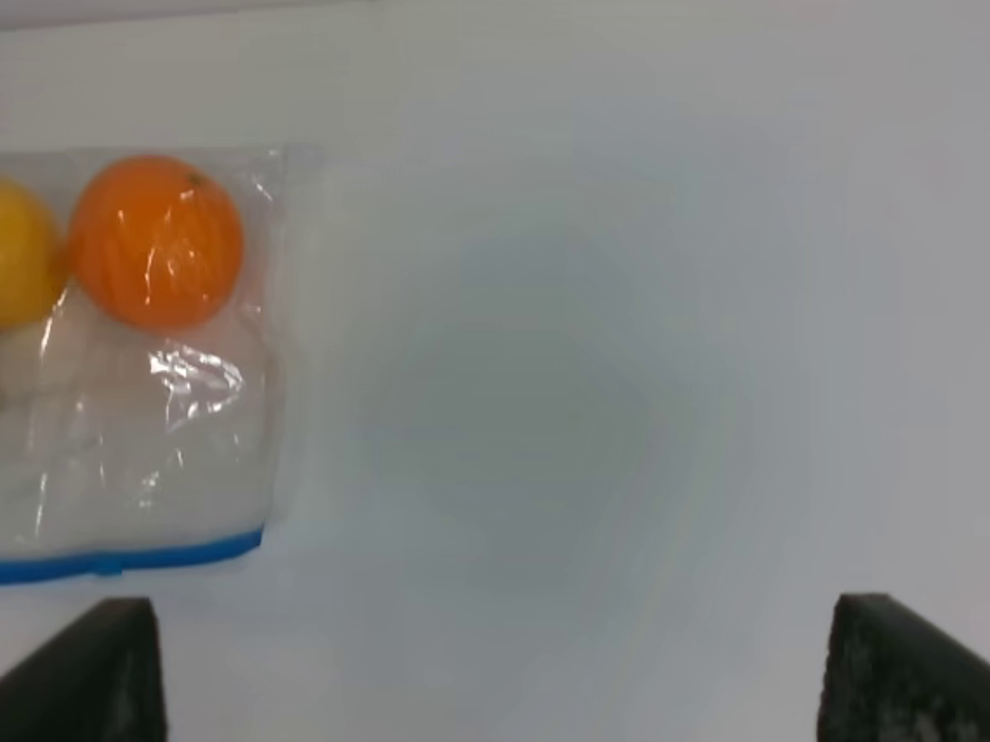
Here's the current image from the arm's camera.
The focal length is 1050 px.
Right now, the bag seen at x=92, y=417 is 385 mm from the gripper tips.
